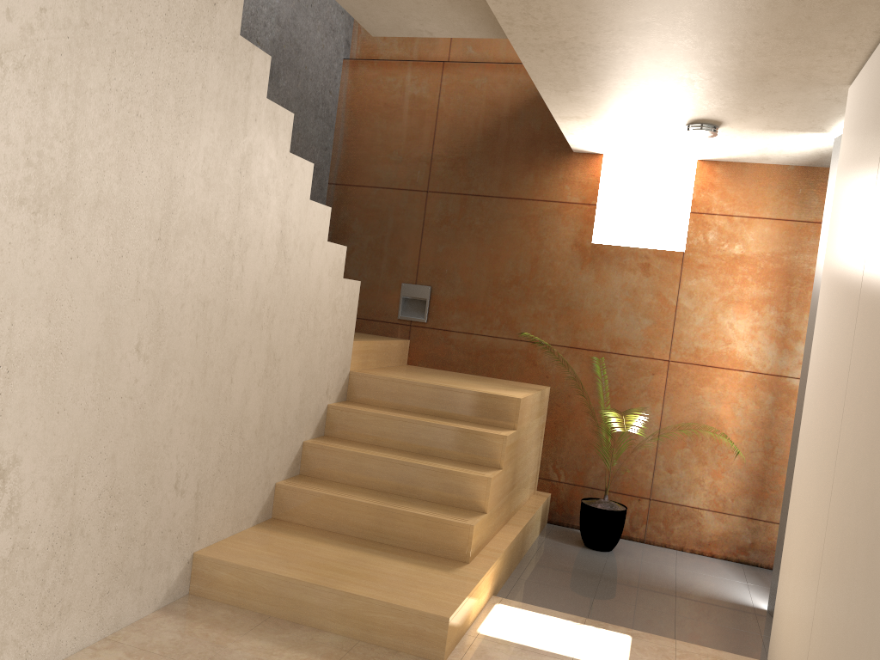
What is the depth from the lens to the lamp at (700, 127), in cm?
415.9
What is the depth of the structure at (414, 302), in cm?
552.7
